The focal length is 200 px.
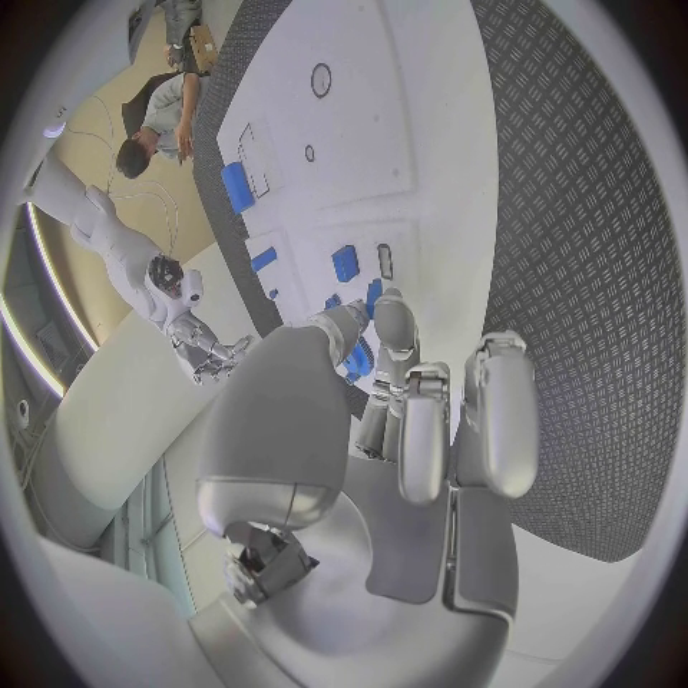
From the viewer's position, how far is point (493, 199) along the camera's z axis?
7.6 centimetres

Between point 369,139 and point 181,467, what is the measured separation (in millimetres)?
1735

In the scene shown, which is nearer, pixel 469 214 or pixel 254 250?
pixel 469 214

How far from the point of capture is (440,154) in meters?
0.081

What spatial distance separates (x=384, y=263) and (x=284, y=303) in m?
0.227

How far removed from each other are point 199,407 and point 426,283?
1608mm

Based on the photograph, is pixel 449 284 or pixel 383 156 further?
pixel 449 284

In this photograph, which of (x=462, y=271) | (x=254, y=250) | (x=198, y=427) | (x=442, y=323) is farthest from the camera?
(x=198, y=427)

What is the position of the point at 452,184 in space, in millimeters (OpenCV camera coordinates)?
(60, -75, 87)

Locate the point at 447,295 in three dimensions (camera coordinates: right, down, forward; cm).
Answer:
(7.2, -3.0, 12.7)

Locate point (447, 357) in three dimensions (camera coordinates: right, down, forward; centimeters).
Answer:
(8.7, 0.7, 15.6)

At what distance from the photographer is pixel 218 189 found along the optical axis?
1.082 feet

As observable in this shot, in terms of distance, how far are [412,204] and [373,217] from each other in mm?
33

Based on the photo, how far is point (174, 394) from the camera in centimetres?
100.4

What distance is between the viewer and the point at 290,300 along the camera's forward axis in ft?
0.999

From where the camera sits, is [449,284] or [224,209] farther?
[224,209]

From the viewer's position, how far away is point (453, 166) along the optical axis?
0.266ft

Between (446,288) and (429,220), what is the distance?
1.59 inches

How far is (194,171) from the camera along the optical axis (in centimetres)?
38.5

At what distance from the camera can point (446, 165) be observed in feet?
0.273

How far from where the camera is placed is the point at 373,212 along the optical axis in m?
0.132

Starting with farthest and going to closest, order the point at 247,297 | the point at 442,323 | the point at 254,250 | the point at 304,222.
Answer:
the point at 247,297
the point at 254,250
the point at 304,222
the point at 442,323

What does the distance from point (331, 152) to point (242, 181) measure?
0.181m
